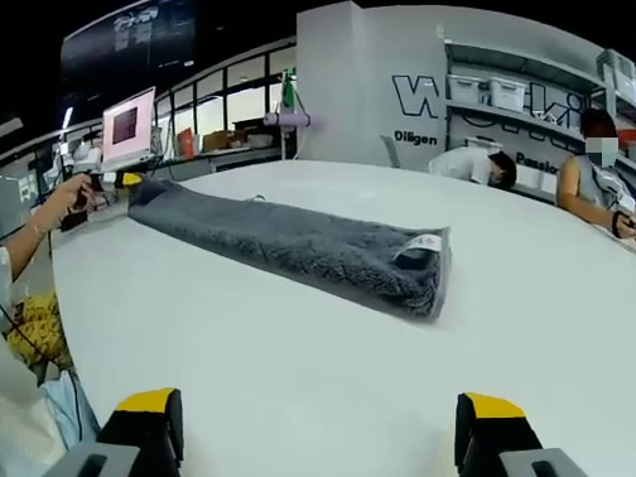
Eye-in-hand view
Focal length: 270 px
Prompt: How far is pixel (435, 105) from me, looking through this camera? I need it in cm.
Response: Close to 226.4 cm.

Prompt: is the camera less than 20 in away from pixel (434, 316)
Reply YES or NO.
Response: YES

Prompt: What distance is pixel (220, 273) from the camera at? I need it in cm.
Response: Close to 27.1 cm.

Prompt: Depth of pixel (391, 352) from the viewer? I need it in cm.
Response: About 16.5 cm.

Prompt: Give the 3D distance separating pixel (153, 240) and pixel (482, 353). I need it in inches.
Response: 17.7 in or so.

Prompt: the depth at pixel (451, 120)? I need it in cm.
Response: Depth: 222.0 cm.

